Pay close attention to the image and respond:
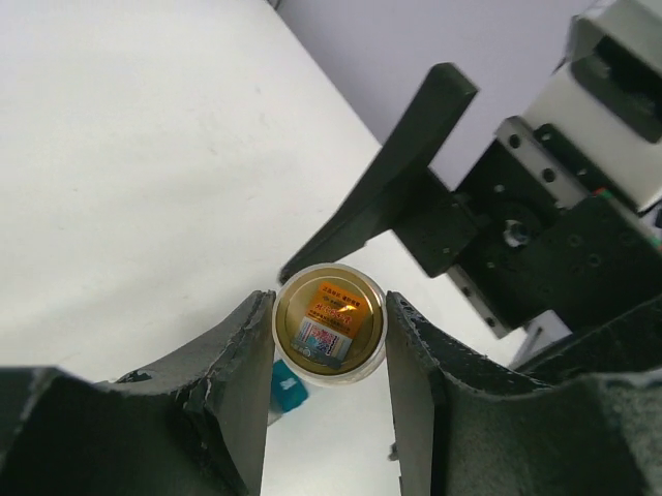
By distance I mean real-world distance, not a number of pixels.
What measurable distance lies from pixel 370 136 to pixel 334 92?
0.096m

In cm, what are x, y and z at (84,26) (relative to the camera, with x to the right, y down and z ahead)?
(-27.5, -25.1, 44.6)

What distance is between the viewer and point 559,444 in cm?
3.9

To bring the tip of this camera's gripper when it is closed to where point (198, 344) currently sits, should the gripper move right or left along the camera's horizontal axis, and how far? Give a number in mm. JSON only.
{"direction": "left", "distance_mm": 31}

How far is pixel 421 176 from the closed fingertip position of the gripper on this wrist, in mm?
88

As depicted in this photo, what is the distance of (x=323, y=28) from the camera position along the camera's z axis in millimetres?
698

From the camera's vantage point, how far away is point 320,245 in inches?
7.60

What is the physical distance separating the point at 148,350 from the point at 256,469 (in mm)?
236

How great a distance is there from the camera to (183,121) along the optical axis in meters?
0.452

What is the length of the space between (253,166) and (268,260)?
126mm

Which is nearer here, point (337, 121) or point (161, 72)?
point (161, 72)

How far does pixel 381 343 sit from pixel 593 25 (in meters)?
0.121

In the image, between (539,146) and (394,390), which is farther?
(539,146)

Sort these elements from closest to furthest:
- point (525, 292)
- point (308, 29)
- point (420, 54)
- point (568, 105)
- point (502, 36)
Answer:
point (568, 105), point (525, 292), point (502, 36), point (420, 54), point (308, 29)

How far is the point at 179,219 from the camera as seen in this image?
38.6 cm

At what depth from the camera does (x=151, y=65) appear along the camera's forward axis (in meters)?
0.470

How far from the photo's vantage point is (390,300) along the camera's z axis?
0.134 meters

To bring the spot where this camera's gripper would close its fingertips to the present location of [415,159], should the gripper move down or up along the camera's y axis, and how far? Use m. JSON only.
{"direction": "up", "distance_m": 0.059}

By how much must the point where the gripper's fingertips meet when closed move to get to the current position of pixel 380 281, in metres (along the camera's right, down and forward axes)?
(0.059, 0.018, 0.341)

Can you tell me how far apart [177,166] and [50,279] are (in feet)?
0.547

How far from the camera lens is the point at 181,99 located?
0.468 metres

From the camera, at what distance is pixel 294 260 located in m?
0.196

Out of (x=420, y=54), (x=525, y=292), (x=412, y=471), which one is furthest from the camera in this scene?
(x=420, y=54)

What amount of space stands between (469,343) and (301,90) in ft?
1.425

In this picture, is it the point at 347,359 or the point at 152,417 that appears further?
the point at 347,359

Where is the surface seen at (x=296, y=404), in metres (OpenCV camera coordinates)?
(-0.029, 0.124, 0.329)

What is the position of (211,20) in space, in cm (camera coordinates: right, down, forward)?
(-17.3, -33.6, 58.1)
